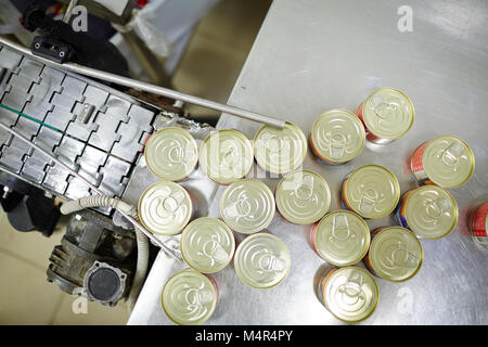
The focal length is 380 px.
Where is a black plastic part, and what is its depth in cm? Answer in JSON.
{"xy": [51, 49], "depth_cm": 50.6}
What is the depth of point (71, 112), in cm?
55.3
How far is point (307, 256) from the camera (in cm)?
54.2
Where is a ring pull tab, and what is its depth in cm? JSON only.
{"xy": [352, 288], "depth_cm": 50.2}
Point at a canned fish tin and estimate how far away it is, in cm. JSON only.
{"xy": [442, 162], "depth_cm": 52.8}
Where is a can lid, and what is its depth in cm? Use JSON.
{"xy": [350, 294], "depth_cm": 50.1}
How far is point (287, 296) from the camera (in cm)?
53.8
